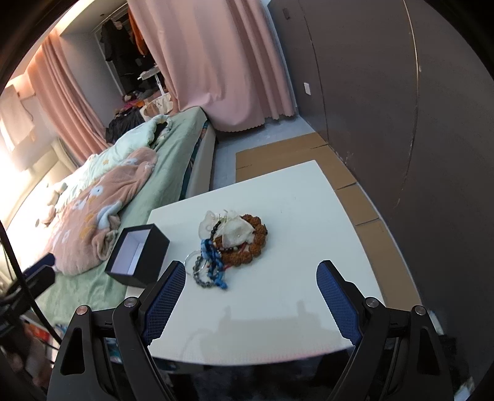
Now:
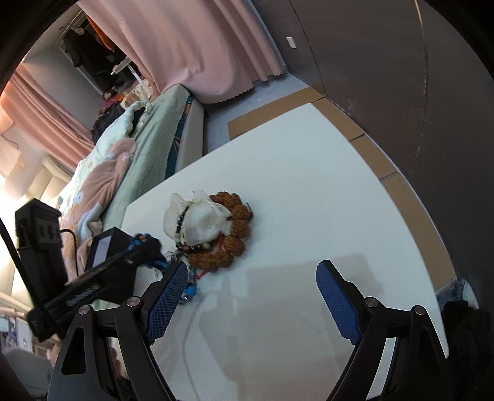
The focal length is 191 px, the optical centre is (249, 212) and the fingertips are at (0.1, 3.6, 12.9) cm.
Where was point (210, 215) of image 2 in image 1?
[241, 228]
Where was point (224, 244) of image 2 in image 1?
[249, 247]
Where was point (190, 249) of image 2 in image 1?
[225, 249]
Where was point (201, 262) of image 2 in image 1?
[231, 258]
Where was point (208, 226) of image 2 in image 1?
[238, 235]
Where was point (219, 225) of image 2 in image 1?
[246, 235]
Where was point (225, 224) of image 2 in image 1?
[250, 235]
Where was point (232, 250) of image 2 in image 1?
[255, 252]
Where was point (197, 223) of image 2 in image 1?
[230, 232]
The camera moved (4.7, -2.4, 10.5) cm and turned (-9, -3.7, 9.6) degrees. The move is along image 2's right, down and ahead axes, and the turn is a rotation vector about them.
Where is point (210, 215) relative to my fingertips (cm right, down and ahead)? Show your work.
Same point in image 1: (241, 228)
Lens distortion: small
Corrected for the turn = (241, 228) rotated by (9, 3.7, -9.6) degrees = (254, 198)
Parallax in x = 254 − 210 = 44 px
Pixels from centre = 254 − 249 = 5 px
Depth = (focal length × move right − pixels from centre × move ahead) / parallax = (191 × 4.7 − 5 × 10.5) / 44 = (897.7 − 52.5) / 44 = 845.2 / 44 = 19.2 cm
Right of the camera = (x − centre x) × depth / focal length = (210 − 249) × 19.2 / 191 = -3.9 cm
Down from the camera = (y − centre y) × depth / focal length = (215 − 212) × 19.2 / 191 = 0.3 cm
Offset = (right, down, depth) − fingertips = (-3.9, 0.3, 19.2) − (0.1, 3.6, 12.9) = (-4.0, -3.3, 6.3) cm
If I closed now, would that point be between the fingertips? no
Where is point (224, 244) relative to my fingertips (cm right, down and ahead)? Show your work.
Same point in image 1: (249, 247)
Lens distortion: small
Corrected for the turn = (249, 247) rotated by (9, 3.7, -9.6) degrees = (264, 215)
Parallax in x = 264 − 224 = 40 px
Pixels from centre = 264 − 249 = 15 px
Depth = (focal length × move right − pixels from centre × move ahead) / parallax = (191 × 4.7 − 15 × 10.5) / 40 = (897.7 − 157.5) / 40 = 740.2 / 40 = 18.5 cm
Right of the camera = (x − centre x) × depth / focal length = (224 − 249) × 18.5 / 191 = -2.4 cm
Down from the camera = (y − centre y) × depth / focal length = (244 − 212) × 18.5 / 191 = 3.1 cm
Offset = (right, down, depth) − fingertips = (-2.4, 3.1, 18.5) − (0.1, 3.6, 12.9) = (-2.5, -0.5, 5.6) cm
If I closed now, would that point be between the fingertips? no
